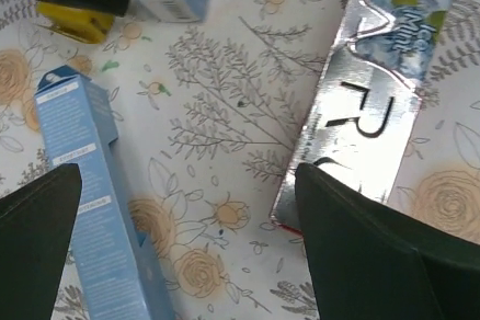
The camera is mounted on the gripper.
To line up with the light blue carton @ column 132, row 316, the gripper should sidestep left.
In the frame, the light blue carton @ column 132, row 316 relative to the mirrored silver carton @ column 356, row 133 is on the left.
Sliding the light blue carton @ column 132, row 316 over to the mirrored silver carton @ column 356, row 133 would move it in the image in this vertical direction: up.
